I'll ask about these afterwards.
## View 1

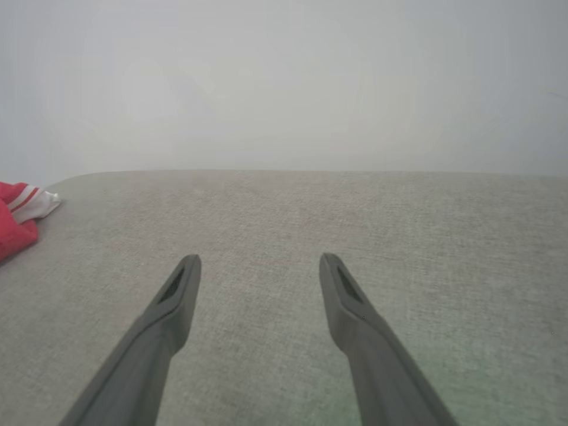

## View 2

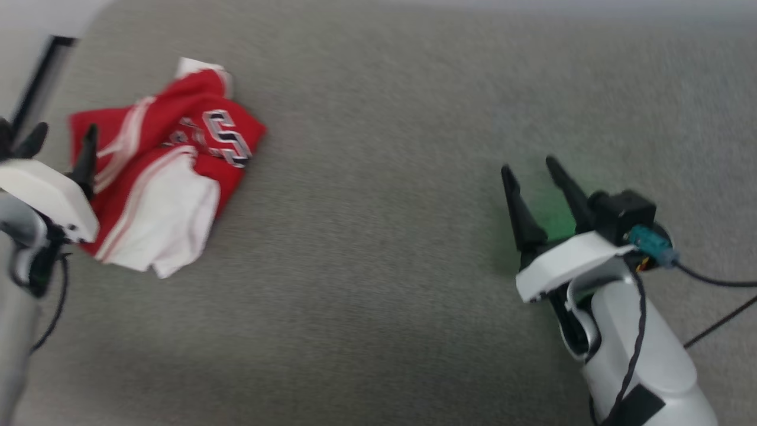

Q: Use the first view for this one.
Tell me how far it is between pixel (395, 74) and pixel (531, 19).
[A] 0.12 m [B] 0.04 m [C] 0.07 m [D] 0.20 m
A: [A]
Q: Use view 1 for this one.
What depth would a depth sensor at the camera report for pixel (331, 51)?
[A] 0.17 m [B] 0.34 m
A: [B]
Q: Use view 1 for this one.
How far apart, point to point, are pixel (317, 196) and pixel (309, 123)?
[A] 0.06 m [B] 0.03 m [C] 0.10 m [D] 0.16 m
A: [D]
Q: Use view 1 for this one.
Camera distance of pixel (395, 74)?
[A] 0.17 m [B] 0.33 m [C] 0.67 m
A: [B]
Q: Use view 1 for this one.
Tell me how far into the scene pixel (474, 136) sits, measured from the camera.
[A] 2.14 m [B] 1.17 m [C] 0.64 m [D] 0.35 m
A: [D]
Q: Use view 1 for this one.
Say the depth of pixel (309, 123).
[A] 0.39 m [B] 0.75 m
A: [A]
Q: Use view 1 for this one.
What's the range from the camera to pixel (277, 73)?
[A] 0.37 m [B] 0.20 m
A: [A]
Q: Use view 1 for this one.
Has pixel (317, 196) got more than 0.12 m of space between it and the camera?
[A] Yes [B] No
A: [A]
